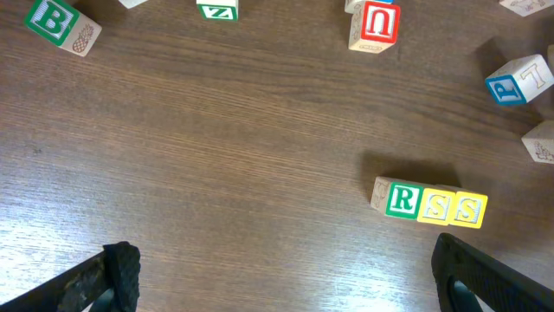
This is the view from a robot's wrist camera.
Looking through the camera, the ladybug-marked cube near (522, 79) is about 9.4 in away.
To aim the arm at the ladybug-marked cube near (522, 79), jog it 8.3 in right and 1.0 in up.
